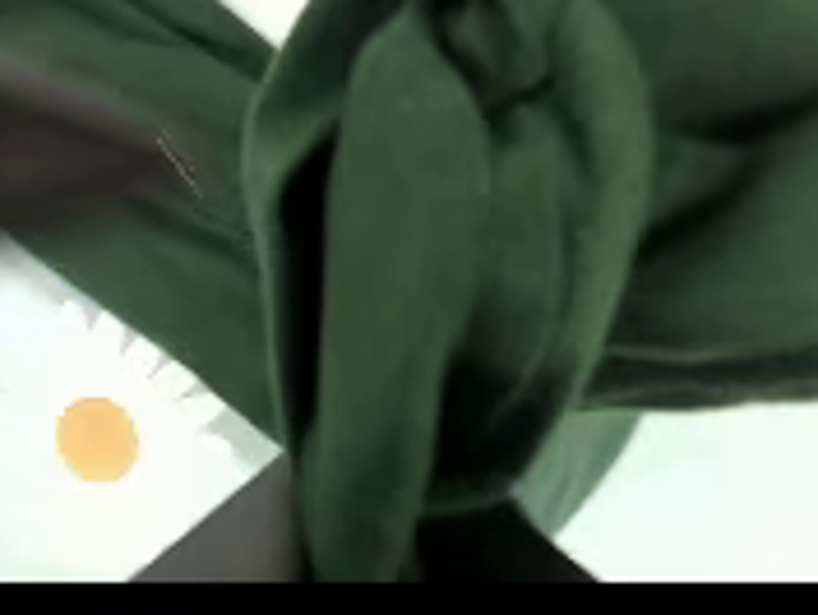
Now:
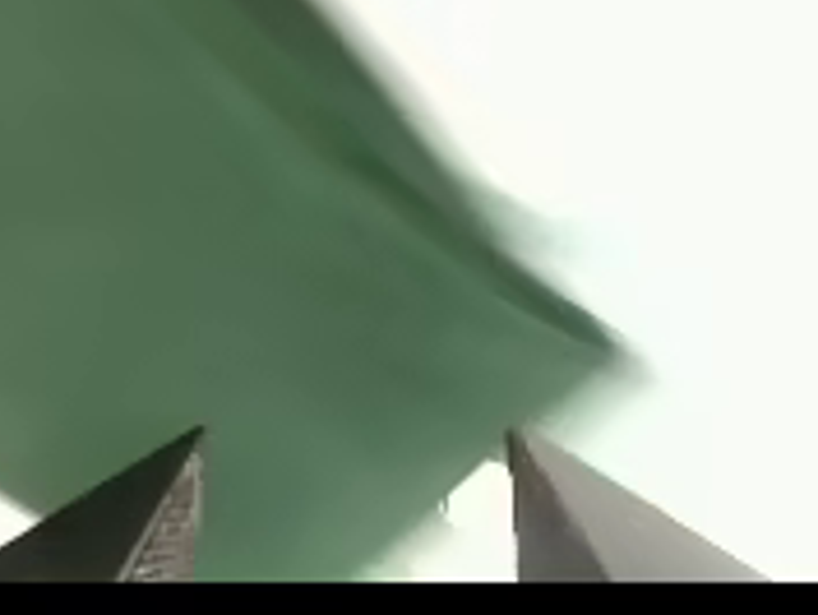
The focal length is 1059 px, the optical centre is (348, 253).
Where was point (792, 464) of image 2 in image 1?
[770, 423]
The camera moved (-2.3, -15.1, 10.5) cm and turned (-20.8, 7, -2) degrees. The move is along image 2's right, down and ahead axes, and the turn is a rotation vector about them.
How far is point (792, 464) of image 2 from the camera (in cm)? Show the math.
In image 1: (770, 423)
Lens distortion: small
Without the rotation = (770, 423) rotated by (20.8, -7, 2) degrees = (628, 47)
Parallax in y = 47 - 464 = -417 px
Pixels from centre = 47 - 253 = -206 px
Depth = (focal length × move down - pixels from centre × move ahead) / parallax = (1059 × (-15.1) - (-206) × 10.5) / (-417) = (-15990.9 - (-2163)) / (-417) = -13827.9 / (-417) = 33.2 cm
